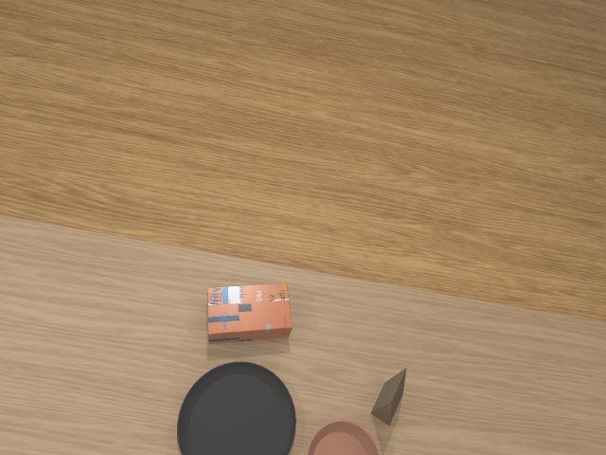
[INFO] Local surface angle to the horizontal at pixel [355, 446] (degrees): 1°
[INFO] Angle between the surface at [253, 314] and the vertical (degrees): 90°
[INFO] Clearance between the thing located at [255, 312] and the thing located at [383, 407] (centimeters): 14.4 cm
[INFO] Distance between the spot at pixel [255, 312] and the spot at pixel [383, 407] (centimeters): 19.9 cm
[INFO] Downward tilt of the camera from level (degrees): 55°
